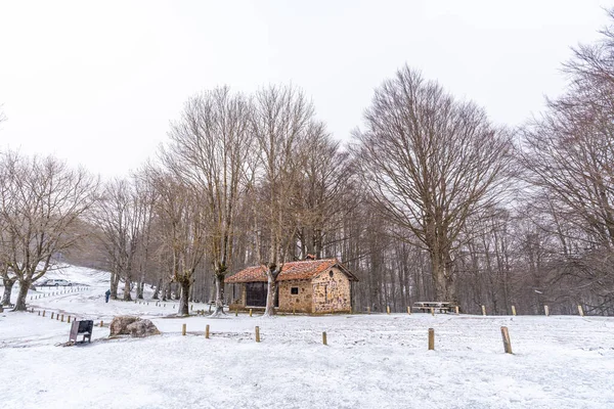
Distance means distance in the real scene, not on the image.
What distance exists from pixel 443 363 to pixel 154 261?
139 feet

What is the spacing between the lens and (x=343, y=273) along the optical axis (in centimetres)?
2875

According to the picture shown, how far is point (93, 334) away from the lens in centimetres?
1622

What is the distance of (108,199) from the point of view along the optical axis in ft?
137

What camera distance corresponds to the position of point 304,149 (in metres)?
24.5

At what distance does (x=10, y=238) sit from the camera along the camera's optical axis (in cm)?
3014

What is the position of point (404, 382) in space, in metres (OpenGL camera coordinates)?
(2.30, -4.21, -7.64)

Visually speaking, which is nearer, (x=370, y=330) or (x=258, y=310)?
(x=370, y=330)

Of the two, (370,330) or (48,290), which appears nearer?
(370,330)

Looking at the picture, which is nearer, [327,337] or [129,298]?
[327,337]

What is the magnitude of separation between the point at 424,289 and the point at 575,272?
2629 centimetres

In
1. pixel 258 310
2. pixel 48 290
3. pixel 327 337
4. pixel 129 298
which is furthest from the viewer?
pixel 48 290

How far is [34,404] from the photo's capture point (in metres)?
7.18

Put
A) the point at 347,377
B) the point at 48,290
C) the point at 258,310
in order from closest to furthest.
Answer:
the point at 347,377 → the point at 258,310 → the point at 48,290

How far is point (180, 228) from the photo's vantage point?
26.7m

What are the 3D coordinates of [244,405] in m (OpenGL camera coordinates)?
(-1.33, -4.26, -6.87)

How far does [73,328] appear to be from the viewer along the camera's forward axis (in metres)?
13.8

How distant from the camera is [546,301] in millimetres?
23281

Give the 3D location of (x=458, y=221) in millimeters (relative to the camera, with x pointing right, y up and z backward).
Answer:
(10684, -1187, -22766)

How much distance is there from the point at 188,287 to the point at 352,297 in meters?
17.0

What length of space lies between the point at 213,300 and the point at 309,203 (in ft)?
70.3

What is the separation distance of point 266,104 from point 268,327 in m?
16.0

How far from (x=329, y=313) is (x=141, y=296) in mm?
33973
